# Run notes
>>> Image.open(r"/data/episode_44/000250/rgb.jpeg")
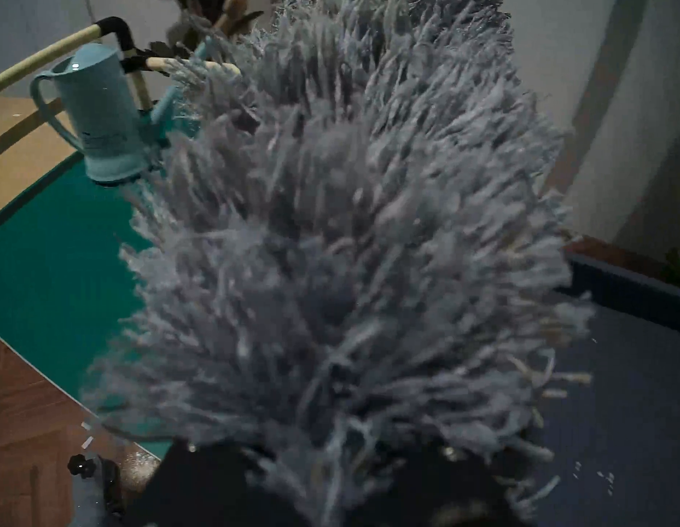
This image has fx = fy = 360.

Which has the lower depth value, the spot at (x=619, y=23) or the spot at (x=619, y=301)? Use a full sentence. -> Of the spot at (x=619, y=23) and the spot at (x=619, y=301), the one in front from the camera's view is the spot at (x=619, y=301).
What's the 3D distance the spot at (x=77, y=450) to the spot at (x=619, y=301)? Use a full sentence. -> The distance from the spot at (x=77, y=450) to the spot at (x=619, y=301) is 142.0 cm.
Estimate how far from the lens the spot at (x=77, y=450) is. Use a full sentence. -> The distance between the lens and the spot at (x=77, y=450) is 96.9 cm.
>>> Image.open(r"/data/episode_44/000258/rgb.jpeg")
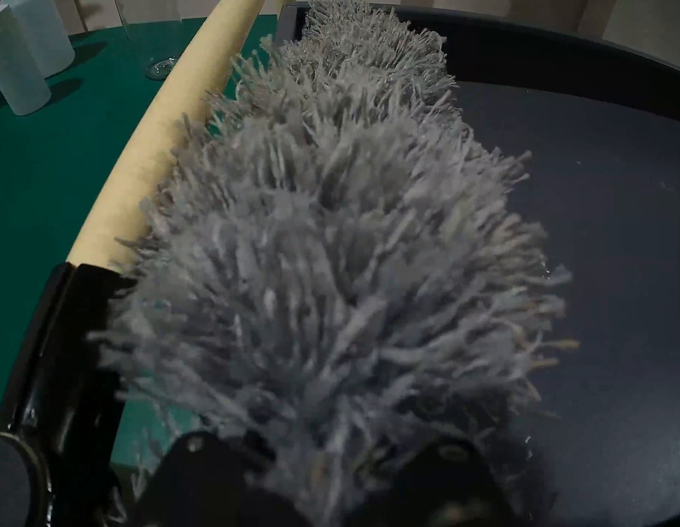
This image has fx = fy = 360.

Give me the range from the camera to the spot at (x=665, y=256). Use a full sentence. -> As far as I can tell, the spot at (x=665, y=256) is 21.3 cm from the camera.
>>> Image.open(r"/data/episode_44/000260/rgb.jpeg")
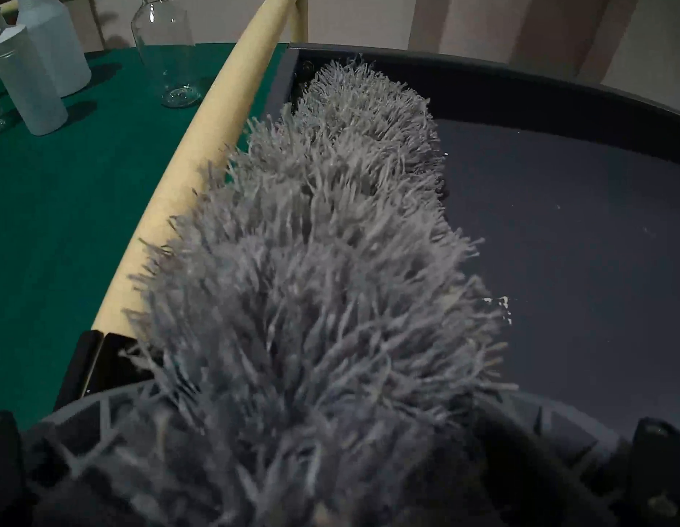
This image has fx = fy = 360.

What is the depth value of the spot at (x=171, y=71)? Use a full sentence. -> Relative to the camera, the spot at (x=171, y=71) sits at a depth of 36.8 cm.
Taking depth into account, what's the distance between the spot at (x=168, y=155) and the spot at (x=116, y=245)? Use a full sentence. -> A string stretched from the spot at (x=168, y=155) to the spot at (x=116, y=245) would measure 11.8 cm.
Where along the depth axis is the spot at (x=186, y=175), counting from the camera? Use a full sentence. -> Along the camera's viewing axis, the spot at (x=186, y=175) is 15.7 cm out.
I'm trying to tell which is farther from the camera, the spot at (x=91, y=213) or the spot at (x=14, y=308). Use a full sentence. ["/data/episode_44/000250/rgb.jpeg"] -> Of the spot at (x=91, y=213) and the spot at (x=14, y=308), the one farther from the camera is the spot at (x=91, y=213).
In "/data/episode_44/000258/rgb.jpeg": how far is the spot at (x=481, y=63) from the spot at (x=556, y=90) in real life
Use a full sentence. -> The actual distance between the spot at (x=556, y=90) and the spot at (x=481, y=63) is close to 8.0 cm.
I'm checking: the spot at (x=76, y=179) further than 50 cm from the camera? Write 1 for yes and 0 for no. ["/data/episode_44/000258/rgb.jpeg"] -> 0
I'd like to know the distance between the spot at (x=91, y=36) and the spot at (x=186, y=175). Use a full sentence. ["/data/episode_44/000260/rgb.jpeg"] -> The direct distance between the spot at (x=91, y=36) and the spot at (x=186, y=175) works out to 177.8 cm.
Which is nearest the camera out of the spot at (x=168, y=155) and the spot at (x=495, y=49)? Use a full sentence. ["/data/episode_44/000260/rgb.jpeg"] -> Measured from the camera, the closer of the spot at (x=168, y=155) and the spot at (x=495, y=49) is the spot at (x=168, y=155).
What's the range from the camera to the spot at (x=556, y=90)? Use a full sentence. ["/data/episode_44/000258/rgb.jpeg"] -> Along the camera's viewing axis, the spot at (x=556, y=90) is 30.1 cm out.
